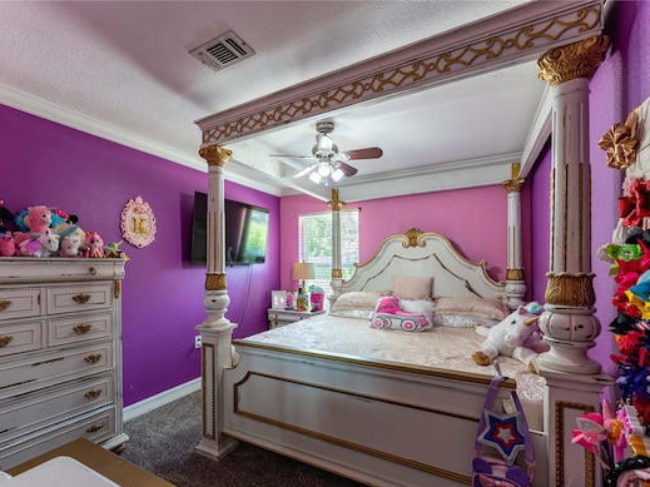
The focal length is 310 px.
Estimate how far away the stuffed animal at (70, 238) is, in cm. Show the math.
Opposite edges: (71, 223), (71, 257)
Actual size ≈ 22.9 cm
Apparent size = 257 - 223 = 34 px
Depth = focal length × actual size / apparent size = 310 × 22.9 / 34 = 208.8 cm
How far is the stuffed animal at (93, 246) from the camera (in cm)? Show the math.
Opposite edges: (94, 231), (94, 257)
Actual size ≈ 19.1 cm
Apparent size = 257 - 231 = 26 px
Depth = focal length × actual size / apparent size = 310 × 19.1 / 26 = 227.7 cm
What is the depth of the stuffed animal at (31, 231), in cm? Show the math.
Opposite edges: (33, 206), (33, 256)
Actual size ≈ 33.5 cm
Apparent size = 256 - 206 = 50 px
Depth = focal length × actual size / apparent size = 310 × 33.5 / 50 = 207.7 cm
